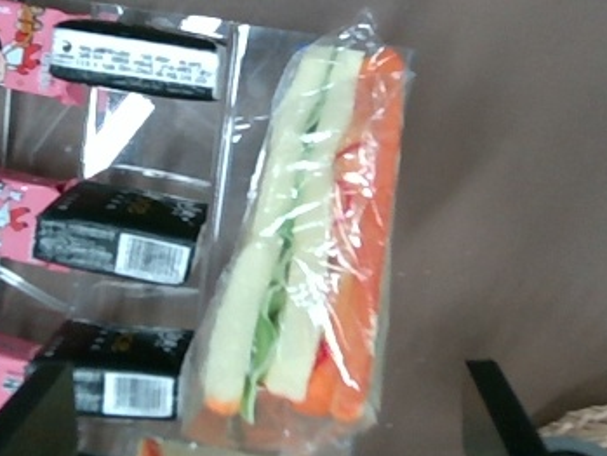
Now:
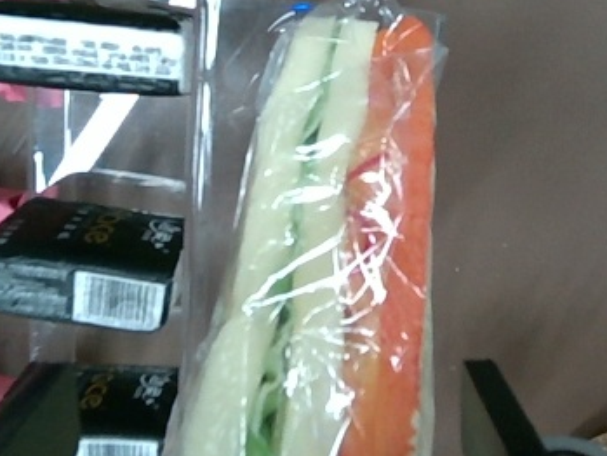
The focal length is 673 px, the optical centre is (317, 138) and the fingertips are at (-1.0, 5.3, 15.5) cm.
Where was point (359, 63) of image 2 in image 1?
[348, 79]
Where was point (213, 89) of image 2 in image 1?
[238, 96]
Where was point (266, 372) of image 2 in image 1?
[272, 279]
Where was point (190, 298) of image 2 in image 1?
[208, 261]
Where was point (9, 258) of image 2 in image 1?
[70, 220]
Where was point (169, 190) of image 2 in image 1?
[189, 185]
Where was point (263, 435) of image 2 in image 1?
[270, 318]
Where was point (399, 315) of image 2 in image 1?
[368, 252]
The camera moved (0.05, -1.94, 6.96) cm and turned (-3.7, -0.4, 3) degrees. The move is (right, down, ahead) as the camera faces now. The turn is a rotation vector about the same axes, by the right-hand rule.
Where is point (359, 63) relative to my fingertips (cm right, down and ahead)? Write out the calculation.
Match in image 1: (348, 79)
Lens distortion: small
Without the rotation = (348, 79) rotated by (3.7, 0.4, -3) degrees = (349, 33)
Shift in y = 33 - 63 = -30 px
Pixels from centre = 33 - 138 = -105 px
Depth = (focal length · move down - pixels from centre · move ahead) / shift = (673 · (-1.94) - (-105) · 6.96) / (-30) = (-1305.62 - (-730.8)) / (-30) = -574.82 / (-30) = 19.2 cm
Right of the camera = (x - centre x) · depth / focal length = (359 - 317) · 19.2 / 673 = 1.2 cm
Down from the camera = (y - centre y) · depth / focal length = (63 - 138) · 19.2 / 673 = -2.1 cm
From the fingertips = (right, down, depth) - fingertips = (1.2, -2.1, 19.2) - (-1.0, 5.3, 15.5) = (2.2, -7.4, 3.7) cm
Between the fingers? no
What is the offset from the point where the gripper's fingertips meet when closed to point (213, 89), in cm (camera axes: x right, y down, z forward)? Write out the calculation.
Match in image 1: (238, 96)
Lens distortion: small
Without the rotation = (238, 96) rotated by (3.7, 0.4, -3) degrees = (239, 56)
Shift in y = 56 - 89 = -33 px
Pixels from centre = 56 - 138 = -82 px
Depth = (focal length · move down - pixels from centre · move ahead) / shift = (673 · (-1.94) - (-82) · 6.96) / (-33) = (-1305.62 - (-570.72)) / (-33) = -734.9 / (-33) = 22.3 cm
Right of the camera = (x - centre x) · depth / focal length = (213 - 317) · 22.3 / 673 = -3.4 cm
Down from the camera = (y - centre y) · depth / focal length = (89 - 138) · 22.3 / 673 = -1.6 cm
From the fingertips = (right, down, depth) - fingertips = (-3.4, -1.6, 22.3) - (-1.0, 5.3, 15.5) = (-2.4, -6.9, 6.8) cm
Between the fingers? no
